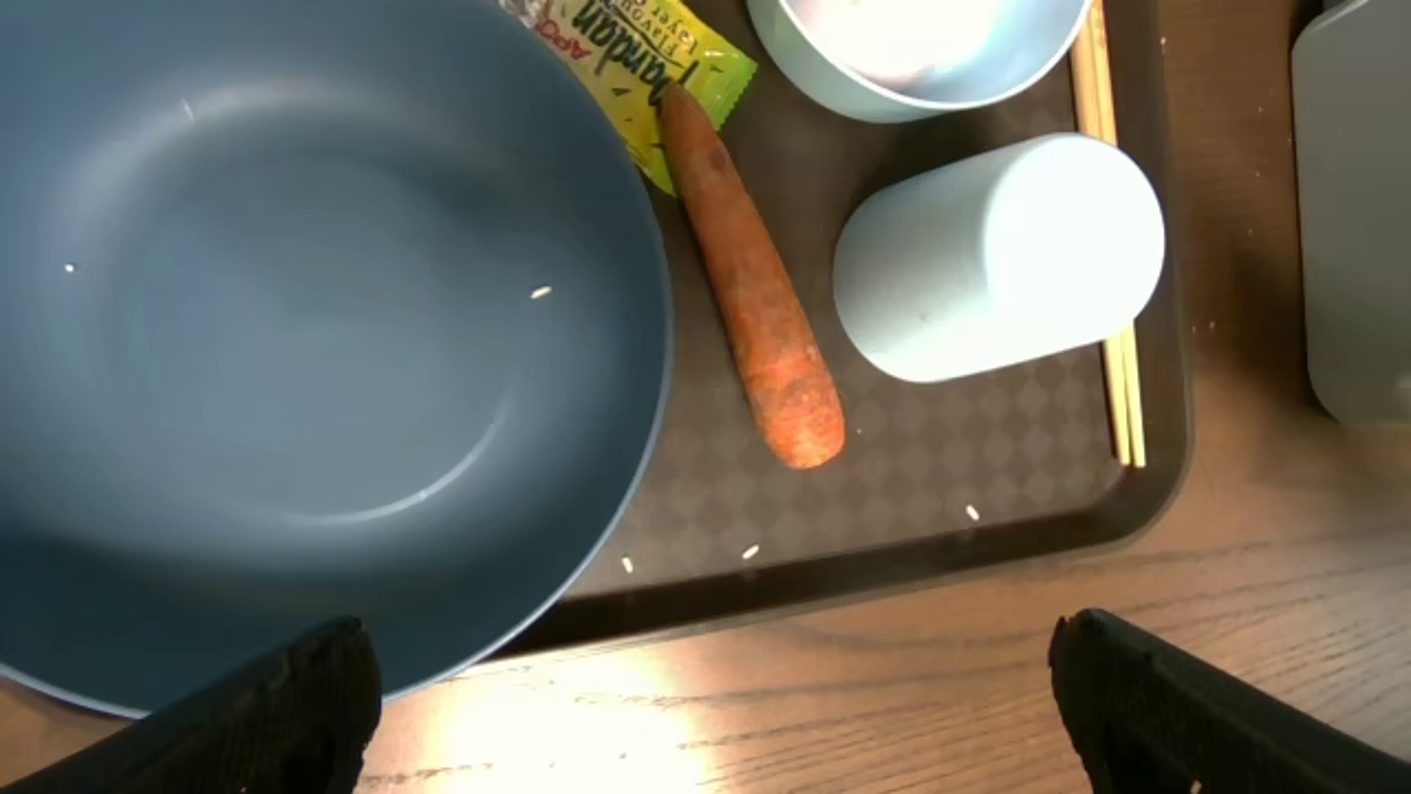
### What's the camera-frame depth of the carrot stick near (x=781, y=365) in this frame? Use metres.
About 0.230m from the camera.

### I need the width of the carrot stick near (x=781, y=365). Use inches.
Close to 0.9in.

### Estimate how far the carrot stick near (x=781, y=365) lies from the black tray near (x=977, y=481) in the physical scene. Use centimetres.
I'd say 10.2cm.

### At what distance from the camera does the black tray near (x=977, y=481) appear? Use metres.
Looks like 0.276m.

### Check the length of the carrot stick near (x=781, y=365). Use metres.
0.133m.

